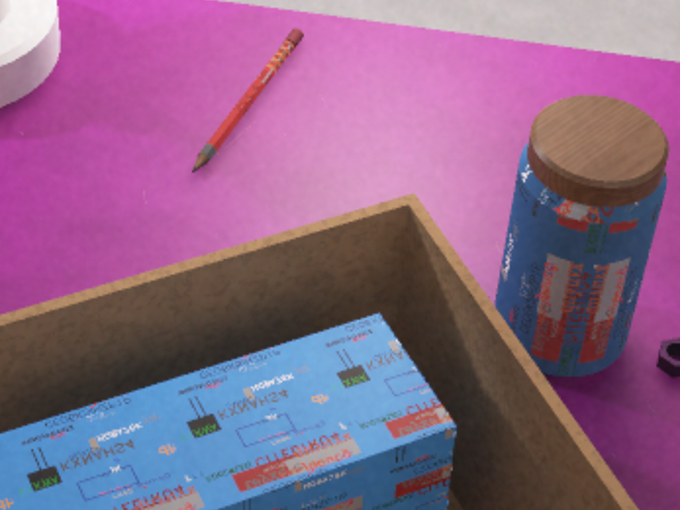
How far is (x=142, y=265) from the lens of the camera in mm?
811

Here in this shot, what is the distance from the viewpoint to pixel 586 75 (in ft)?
3.052

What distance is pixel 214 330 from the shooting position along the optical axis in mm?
679

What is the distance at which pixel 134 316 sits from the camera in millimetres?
651

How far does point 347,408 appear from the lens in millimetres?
621

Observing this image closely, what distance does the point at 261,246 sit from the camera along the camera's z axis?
65.7 cm

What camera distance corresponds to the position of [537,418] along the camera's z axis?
2.038ft

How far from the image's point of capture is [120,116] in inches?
34.88

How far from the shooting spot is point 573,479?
60.8 cm
